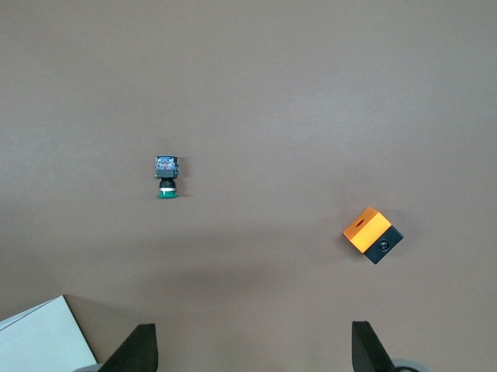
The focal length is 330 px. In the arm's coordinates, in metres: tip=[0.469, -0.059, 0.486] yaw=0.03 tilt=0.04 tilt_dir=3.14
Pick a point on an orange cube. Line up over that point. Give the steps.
Orange cube: at (372, 233)
Going straight down, the gripper lands at: (279, 208)
Offset right in the picture: about 0.163 m
Offset up in the picture: about -0.034 m
Picture right, in the arm's axes = (cos(yaw), sin(yaw)) = (cos(0.03), sin(0.03)) = (1.000, 0.030)
Picture up, in the arm's axes = (-sin(yaw), cos(yaw)) = (-0.030, 1.000)
Move = offset right * picture right + offset up * picture up = 0.163 * (1.000, 0.030) + (-0.034) * (-0.030, 1.000) = (0.164, -0.029) m
Goal = tip + move = (0.469, -0.059) + (0.164, -0.029) = (0.633, -0.088) m
Distance to move = sqrt(0.164^2 + (-0.029)^2) = 0.167 m
Lined up before moving (within 0.02 m)? 0.167 >= 0.02, so no
